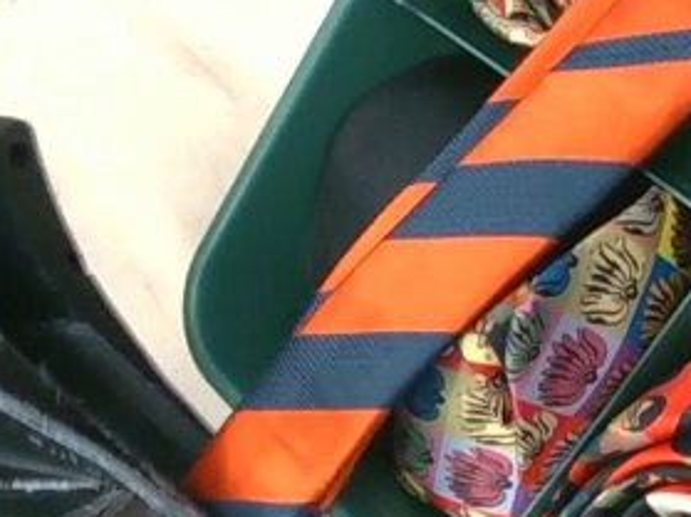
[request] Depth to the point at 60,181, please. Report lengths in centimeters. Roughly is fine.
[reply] The point at 60,181 sits about 48 centimeters away.
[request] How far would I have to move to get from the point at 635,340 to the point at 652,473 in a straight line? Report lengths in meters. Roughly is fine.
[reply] Roughly 0.03 meters in a straight line.
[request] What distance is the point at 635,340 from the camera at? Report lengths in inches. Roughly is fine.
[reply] About 9 inches.
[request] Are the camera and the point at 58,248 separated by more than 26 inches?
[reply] No
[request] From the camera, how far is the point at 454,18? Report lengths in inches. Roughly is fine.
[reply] It's 11 inches away.
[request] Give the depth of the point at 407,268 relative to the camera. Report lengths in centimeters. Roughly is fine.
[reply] I'd say 22 centimeters.
